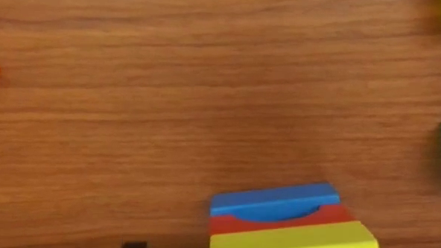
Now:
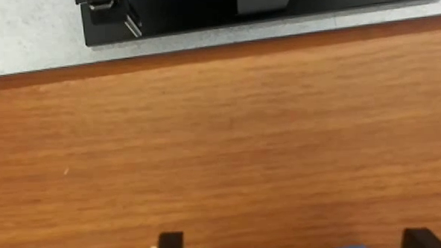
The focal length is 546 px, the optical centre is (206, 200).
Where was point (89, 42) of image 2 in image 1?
out of view
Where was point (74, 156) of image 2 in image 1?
out of view
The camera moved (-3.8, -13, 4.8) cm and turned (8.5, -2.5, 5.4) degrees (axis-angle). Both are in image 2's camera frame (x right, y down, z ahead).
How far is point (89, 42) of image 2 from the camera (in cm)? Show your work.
In image 1: out of view, so can't triangulate
Depth by eye ≈ 93.8 cm
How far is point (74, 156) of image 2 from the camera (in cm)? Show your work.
In image 1: out of view, so can't triangulate
Depth by eye ≈ 21.6 cm
